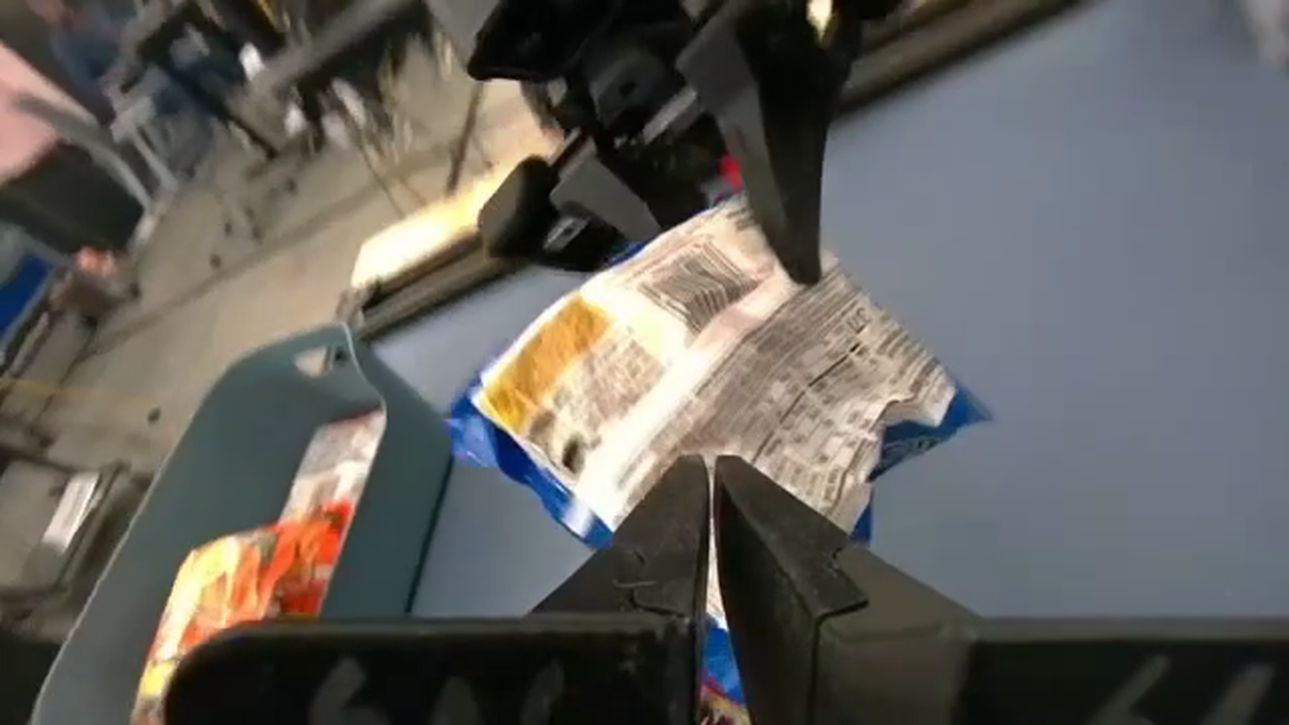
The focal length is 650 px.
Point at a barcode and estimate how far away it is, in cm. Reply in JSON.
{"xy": [699, 284], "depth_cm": 17.8}
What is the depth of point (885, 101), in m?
0.46
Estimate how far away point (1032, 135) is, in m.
0.38
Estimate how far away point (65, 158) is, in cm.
424.7
